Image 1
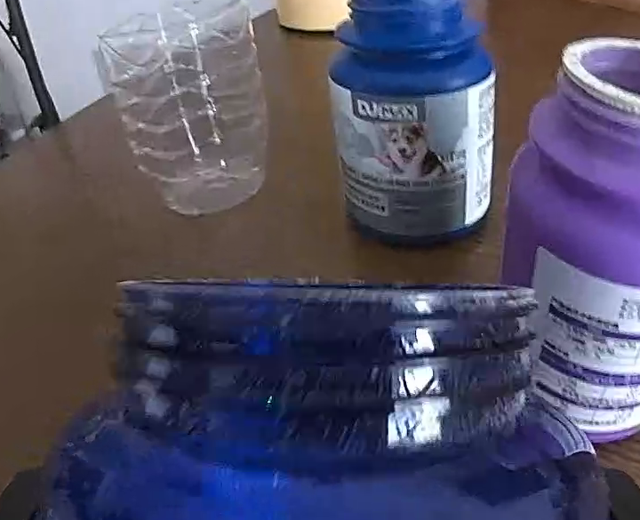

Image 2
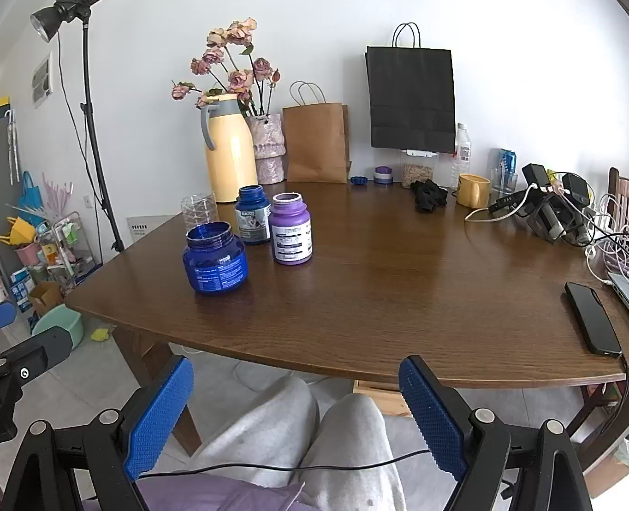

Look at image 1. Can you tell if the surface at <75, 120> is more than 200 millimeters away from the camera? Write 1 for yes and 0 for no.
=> 1
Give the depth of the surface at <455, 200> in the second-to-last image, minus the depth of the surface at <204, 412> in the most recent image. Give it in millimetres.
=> -703 millimeters
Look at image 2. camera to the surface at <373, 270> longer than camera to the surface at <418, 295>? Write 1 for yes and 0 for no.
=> 1
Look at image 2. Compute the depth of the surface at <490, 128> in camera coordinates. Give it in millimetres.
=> 735 millimeters
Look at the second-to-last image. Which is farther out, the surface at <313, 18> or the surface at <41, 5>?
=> The surface at <41, 5>
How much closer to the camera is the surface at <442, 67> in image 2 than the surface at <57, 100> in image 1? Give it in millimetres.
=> 767 millimeters
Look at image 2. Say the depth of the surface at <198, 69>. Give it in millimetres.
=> 706 millimeters
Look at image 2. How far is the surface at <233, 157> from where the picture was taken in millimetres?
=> 709 millimeters
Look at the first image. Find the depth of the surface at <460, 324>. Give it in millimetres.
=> 65 millimeters
